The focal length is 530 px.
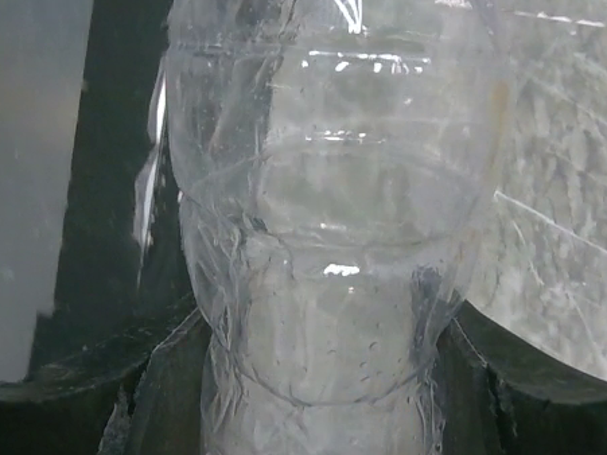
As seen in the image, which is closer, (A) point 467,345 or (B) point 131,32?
(A) point 467,345

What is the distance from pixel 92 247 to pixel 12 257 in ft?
0.166

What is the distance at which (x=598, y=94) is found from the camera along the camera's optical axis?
33.3 cm

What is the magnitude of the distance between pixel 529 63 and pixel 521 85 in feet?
0.051

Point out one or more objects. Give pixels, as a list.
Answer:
- clear crinkled plastic bottle [331,232]

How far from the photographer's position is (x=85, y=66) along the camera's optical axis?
1.134 feet

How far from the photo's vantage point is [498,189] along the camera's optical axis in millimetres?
337

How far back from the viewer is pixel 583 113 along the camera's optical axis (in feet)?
1.094

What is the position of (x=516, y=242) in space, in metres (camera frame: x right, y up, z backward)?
(0.139, -0.010, -0.336)

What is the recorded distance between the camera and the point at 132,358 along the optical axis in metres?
0.087

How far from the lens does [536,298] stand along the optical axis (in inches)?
13.23

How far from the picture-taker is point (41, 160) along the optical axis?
348 millimetres

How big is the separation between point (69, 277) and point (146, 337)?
275 millimetres

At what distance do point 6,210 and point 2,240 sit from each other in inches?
0.74

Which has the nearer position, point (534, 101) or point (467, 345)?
point (467, 345)

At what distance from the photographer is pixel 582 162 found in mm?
334

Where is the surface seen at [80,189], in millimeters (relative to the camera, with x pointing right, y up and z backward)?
(-141, 24, -346)
